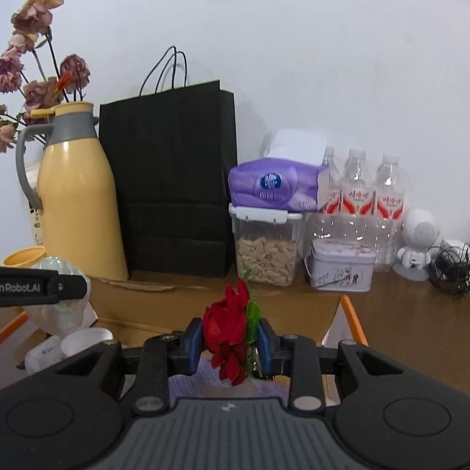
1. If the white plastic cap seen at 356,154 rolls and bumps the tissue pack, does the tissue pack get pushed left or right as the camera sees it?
Left.
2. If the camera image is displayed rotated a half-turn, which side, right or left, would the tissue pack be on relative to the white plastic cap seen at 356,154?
Right.
